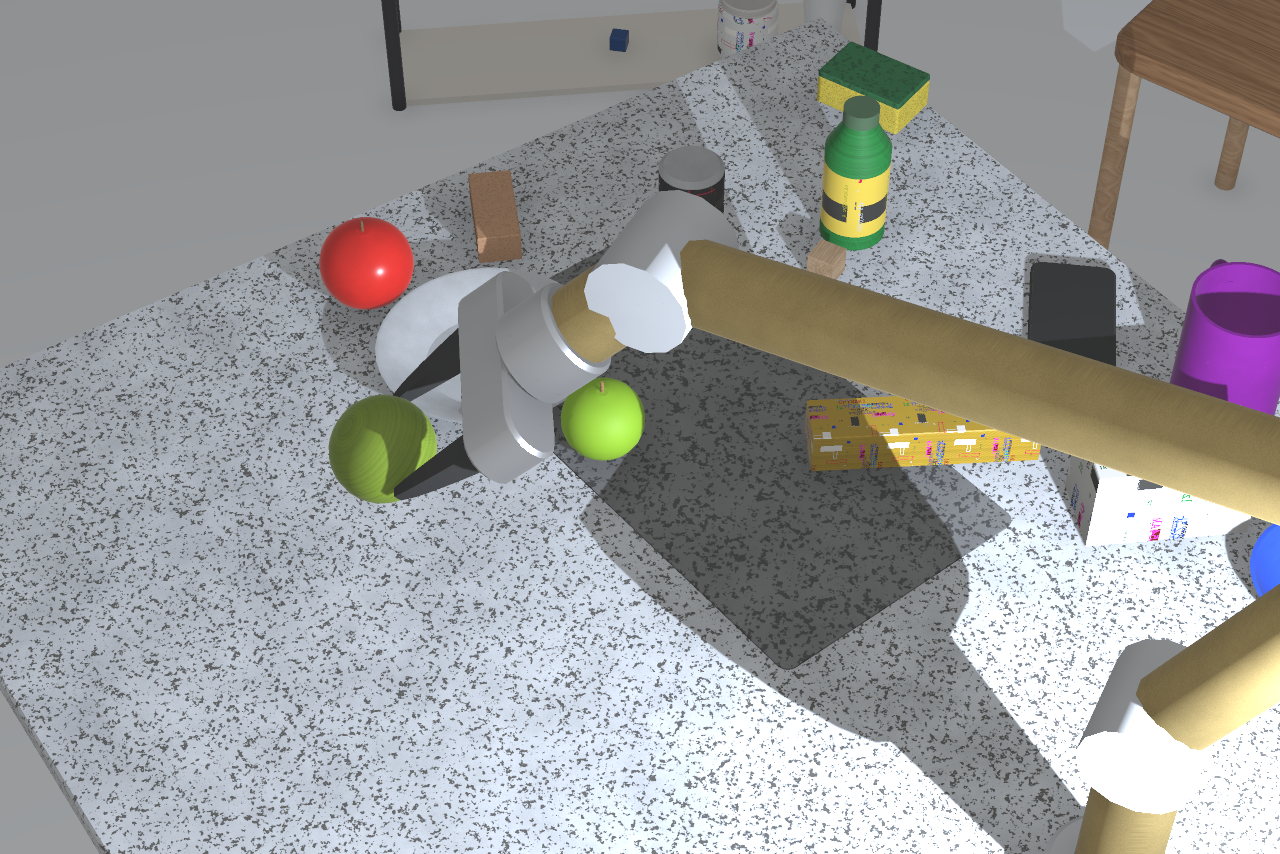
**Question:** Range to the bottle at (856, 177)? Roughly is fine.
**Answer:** 6ft.

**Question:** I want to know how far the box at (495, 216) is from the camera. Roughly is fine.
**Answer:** That's 6ft.

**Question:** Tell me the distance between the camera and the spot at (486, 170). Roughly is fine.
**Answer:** Close to 7ft.

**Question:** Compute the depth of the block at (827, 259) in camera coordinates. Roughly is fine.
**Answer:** Maybe 6ft.

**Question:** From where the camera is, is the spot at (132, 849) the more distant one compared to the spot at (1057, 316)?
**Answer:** No

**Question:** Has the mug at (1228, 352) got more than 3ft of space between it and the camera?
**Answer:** Yes

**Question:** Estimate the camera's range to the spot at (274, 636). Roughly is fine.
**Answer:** Maybe 5ft.

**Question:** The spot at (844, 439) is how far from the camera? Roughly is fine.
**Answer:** Around 6ft.

